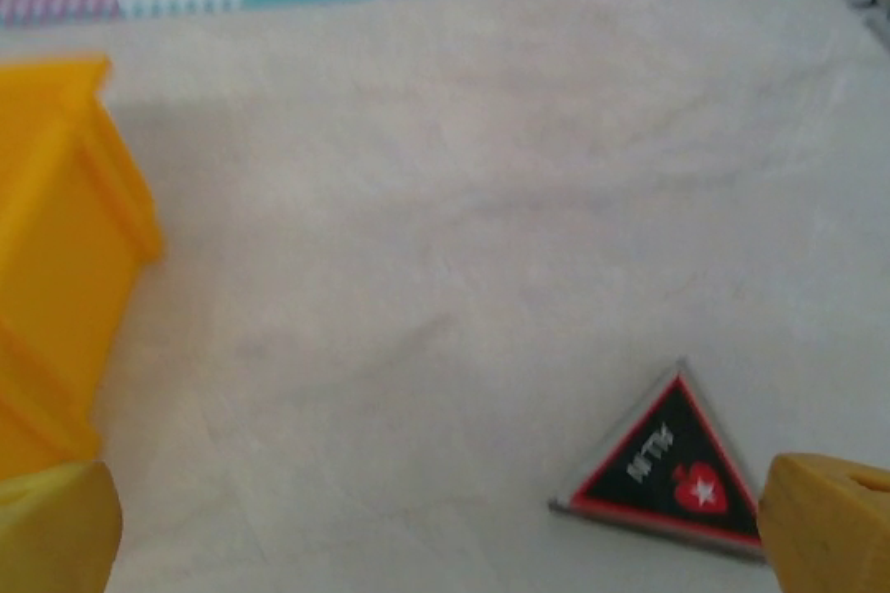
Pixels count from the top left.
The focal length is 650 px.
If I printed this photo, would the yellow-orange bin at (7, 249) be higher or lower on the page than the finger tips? Higher
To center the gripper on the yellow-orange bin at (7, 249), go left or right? Left
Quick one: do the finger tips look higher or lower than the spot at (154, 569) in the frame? Higher
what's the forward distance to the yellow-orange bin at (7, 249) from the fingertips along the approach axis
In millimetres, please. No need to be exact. 92 mm
